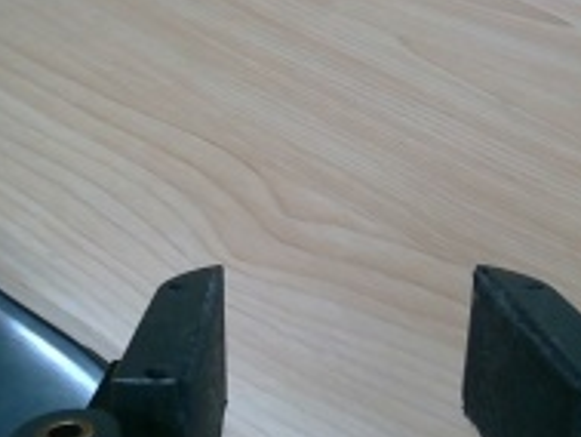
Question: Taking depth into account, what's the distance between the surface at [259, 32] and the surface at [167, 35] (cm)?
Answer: 4.1 cm

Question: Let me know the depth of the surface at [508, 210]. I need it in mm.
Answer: 232 mm

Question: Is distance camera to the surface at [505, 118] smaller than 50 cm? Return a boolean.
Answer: true

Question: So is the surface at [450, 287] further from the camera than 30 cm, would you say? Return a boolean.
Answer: false

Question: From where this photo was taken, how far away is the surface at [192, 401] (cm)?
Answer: 7.4 cm

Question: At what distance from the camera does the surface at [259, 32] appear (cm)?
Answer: 30.6 cm

